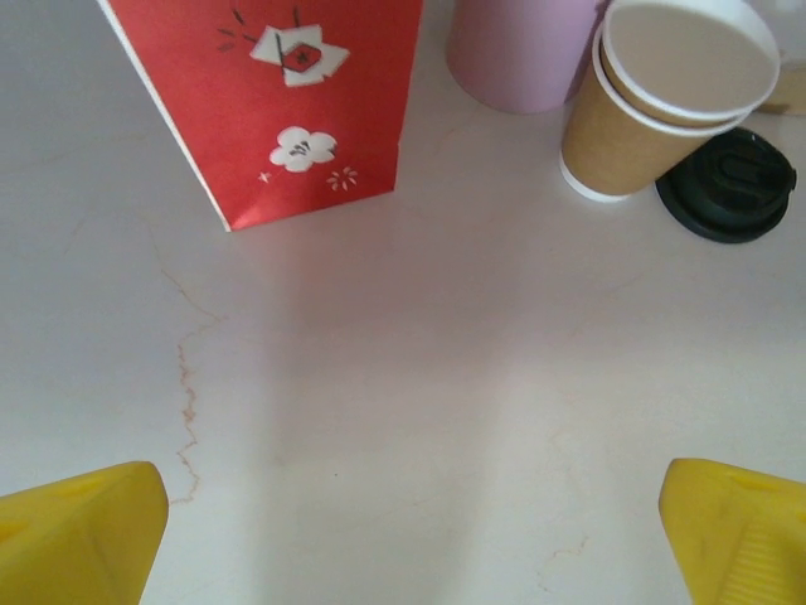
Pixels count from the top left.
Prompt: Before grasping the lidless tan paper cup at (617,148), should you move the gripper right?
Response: yes

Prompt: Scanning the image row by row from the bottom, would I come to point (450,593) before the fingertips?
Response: yes

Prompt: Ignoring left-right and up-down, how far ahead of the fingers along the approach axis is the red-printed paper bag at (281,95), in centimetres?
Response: 16.4cm

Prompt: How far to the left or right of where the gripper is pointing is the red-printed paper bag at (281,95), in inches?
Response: left 2.2in

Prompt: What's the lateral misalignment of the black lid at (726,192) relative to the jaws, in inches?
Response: right 8.1in

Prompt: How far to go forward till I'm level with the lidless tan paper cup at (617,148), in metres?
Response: 0.214m

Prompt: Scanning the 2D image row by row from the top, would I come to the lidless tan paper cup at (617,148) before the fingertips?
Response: yes

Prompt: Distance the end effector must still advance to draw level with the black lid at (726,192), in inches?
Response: 9.8in

